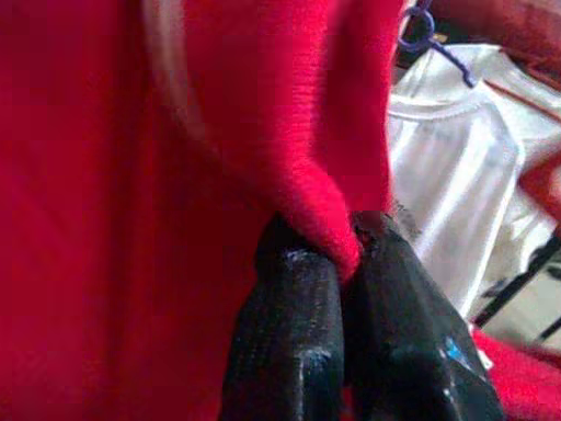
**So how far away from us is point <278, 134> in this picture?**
About 6.7 centimeters.

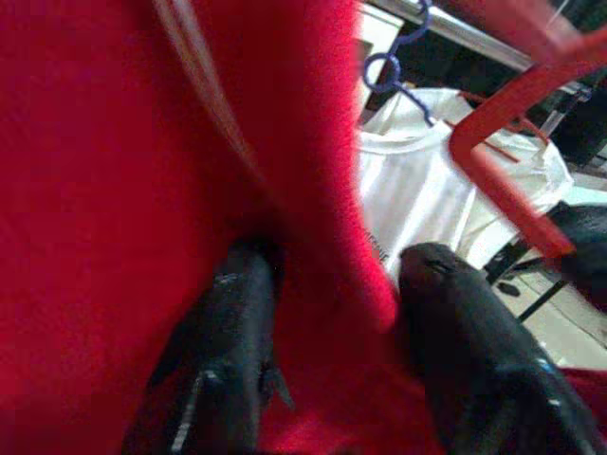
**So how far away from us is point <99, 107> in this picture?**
About 8.1 centimeters.

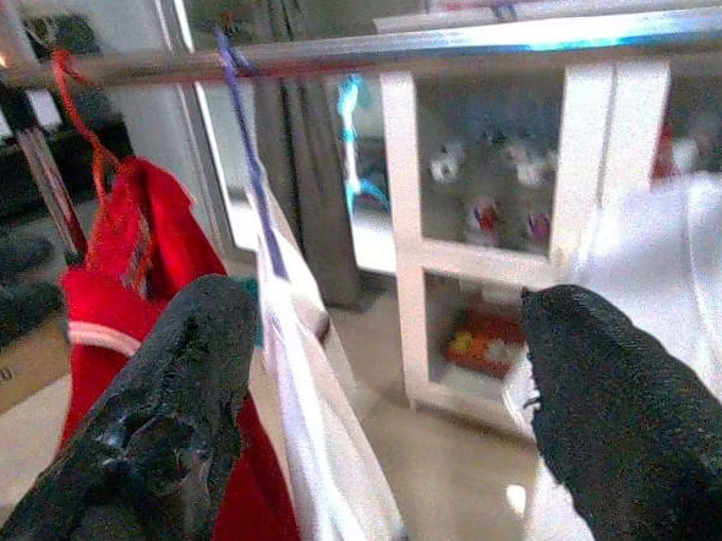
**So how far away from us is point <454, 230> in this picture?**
About 106.2 centimeters.

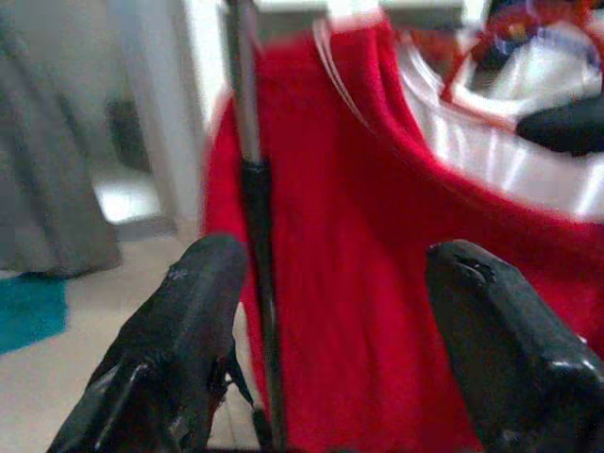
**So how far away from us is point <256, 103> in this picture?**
About 29.4 centimeters.

